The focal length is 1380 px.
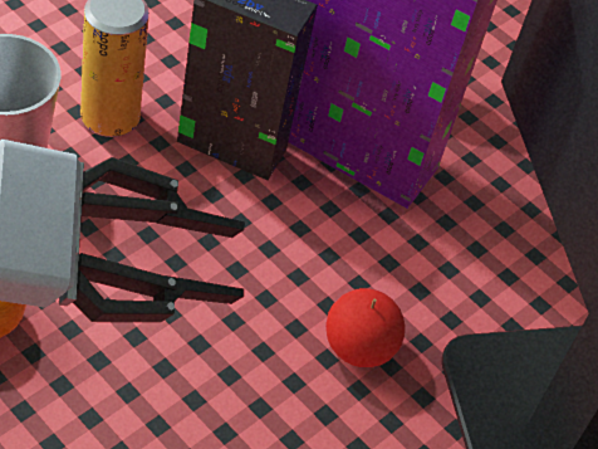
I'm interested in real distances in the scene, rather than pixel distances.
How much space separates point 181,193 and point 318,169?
126 millimetres

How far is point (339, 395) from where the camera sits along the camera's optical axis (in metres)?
1.08

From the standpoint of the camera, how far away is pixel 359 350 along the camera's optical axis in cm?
106.1

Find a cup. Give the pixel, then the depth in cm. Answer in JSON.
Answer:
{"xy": [4, 87], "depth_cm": 114.3}

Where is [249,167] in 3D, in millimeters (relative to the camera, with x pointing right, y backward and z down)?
(-43, -1198, -49)

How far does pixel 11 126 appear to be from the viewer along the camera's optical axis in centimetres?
107.0

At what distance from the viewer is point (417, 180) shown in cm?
117.8

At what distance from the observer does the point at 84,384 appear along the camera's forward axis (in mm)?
1051

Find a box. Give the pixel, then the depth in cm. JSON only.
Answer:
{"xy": [383, 19], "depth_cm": 107.4}

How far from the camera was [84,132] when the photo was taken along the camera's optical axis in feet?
3.95

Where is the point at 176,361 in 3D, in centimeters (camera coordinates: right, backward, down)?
(-9.6, -107.5, 10.7)

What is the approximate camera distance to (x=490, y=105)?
1.30 metres

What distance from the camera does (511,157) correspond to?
1261 millimetres
